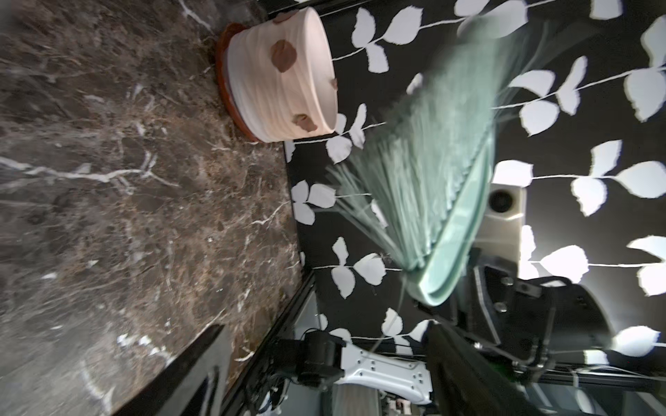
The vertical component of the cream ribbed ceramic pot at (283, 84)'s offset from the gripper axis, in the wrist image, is 7.6 cm up.
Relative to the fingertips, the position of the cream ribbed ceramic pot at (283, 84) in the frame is higher.
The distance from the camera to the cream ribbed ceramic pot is 37.3 cm.
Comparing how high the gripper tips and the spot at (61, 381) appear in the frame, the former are higher.
